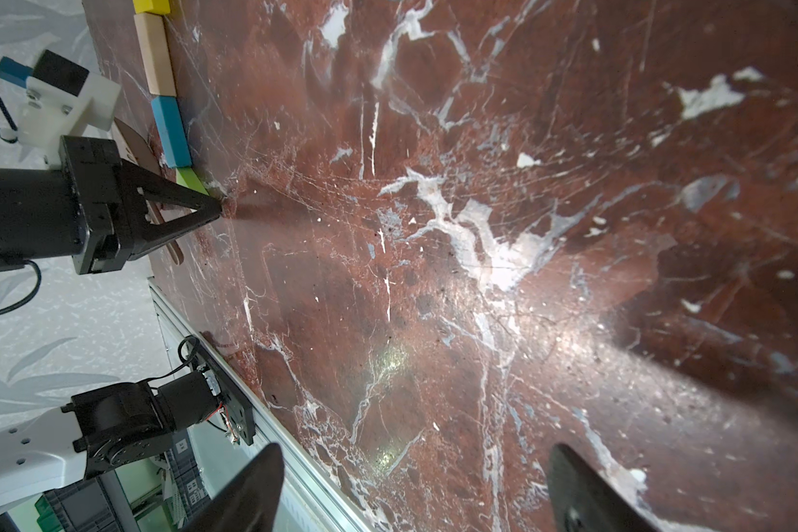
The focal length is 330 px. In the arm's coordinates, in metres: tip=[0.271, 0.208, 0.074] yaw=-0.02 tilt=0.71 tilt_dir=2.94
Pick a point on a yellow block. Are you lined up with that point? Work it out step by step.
Yellow block: at (152, 5)
Going straight down, the gripper lands at: (515, 351)
Error right in the picture ≈ -0.329 m
Error up in the picture ≈ 0.179 m
Picture right, in the arm's axes = (cos(yaw), sin(yaw)) = (cos(-0.02), sin(-0.02)) = (1.000, -0.020)
Picture up, in the arm's axes = (-sin(yaw), cos(yaw)) = (0.020, 1.000)
Move = error right * picture right + error up * picture up = -0.329 * (1.000, -0.020) + 0.179 * (0.020, 1.000) = (-0.325, 0.186) m
New position = tip + move = (0.271, 0.208) + (-0.325, 0.186) = (-0.054, 0.394) m
Distance to move = sqrt((-0.325)^2 + 0.186^2) = 0.374 m
Lined up (within 0.02 m)? 0.374 >= 0.02, so no
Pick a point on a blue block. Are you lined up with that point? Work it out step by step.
Blue block: at (165, 109)
Going straight down, the gripper lands at: (515, 351)
Error right in the picture ≈ -0.356 m
Error up in the picture ≈ 0.108 m
Picture right, in the arm's axes = (cos(yaw), sin(yaw)) = (cos(-0.02), sin(-0.02)) = (1.000, -0.020)
Picture up, in the arm's axes = (-sin(yaw), cos(yaw)) = (0.020, 1.000)
Move = error right * picture right + error up * picture up = -0.356 * (1.000, -0.020) + 0.108 * (0.020, 1.000) = (-0.354, 0.115) m
New position = tip + move = (0.271, 0.208) + (-0.354, 0.115) = (-0.083, 0.323) m
Distance to move = sqrt((-0.354)^2 + 0.115^2) = 0.372 m
Lined up (within 0.02 m)? 0.372 >= 0.02, so no
